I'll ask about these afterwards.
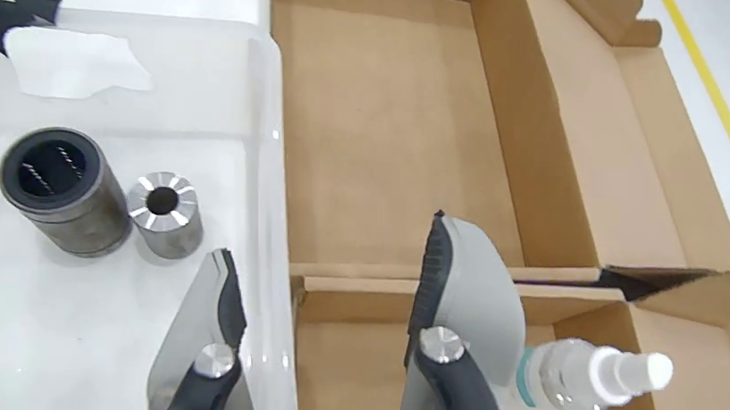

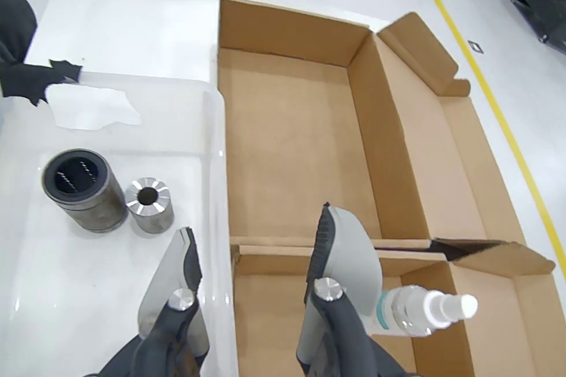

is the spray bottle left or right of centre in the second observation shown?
right
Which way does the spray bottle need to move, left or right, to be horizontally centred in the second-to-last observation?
left
